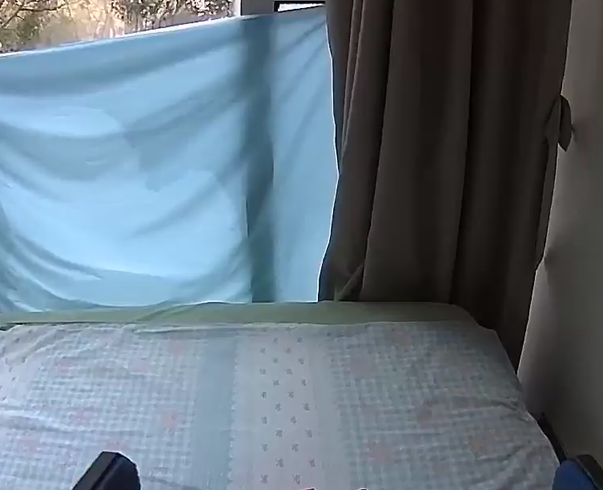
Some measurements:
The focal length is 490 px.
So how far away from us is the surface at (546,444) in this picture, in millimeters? Maybe 715 millimeters.
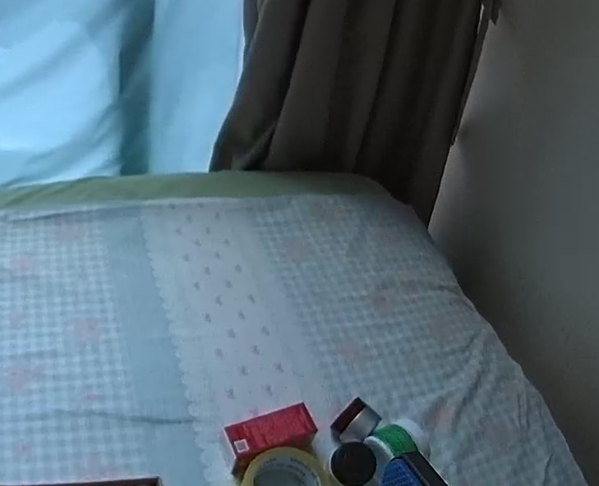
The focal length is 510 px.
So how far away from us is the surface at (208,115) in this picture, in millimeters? Maybe 1115 millimeters.
